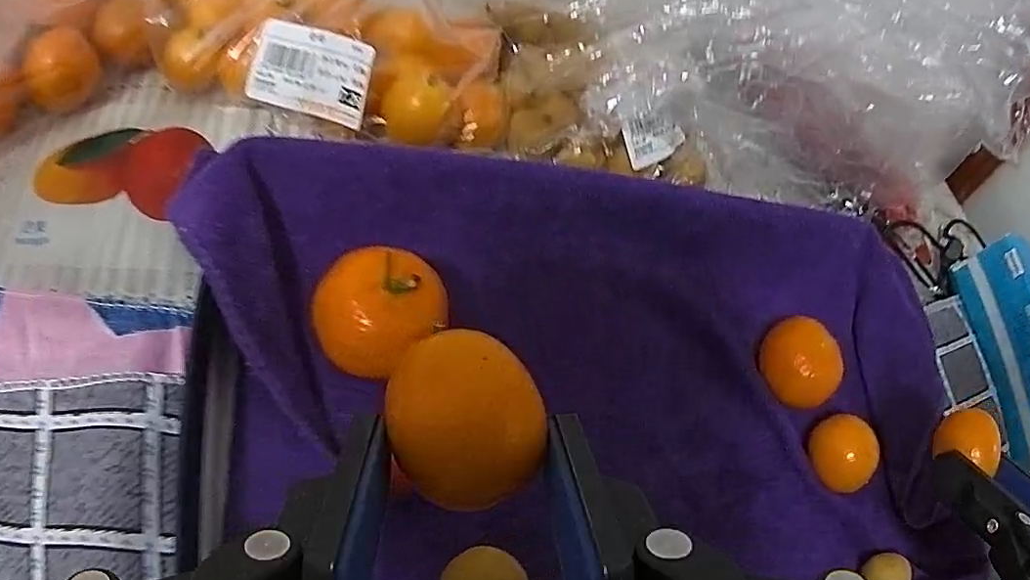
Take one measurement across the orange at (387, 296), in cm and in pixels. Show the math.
Real size ≈ 4.2 cm
Edges: (323, 351), (427, 263)
Size in the image = √((427 − 323)² + (351 − 263)²) = 136 px
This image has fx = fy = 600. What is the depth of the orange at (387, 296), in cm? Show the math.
Depth = focal length × real size ÷ size in the image = 600 × 4.2 ÷ 136 = 18.5 cm
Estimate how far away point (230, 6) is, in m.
0.23
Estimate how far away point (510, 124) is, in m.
0.27
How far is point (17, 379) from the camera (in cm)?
16.3
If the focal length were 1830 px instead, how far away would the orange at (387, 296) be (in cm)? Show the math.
Depth = focal length × real size ÷ size in the image = 1830 × 4.2 ÷ 136 = 56.5 cm
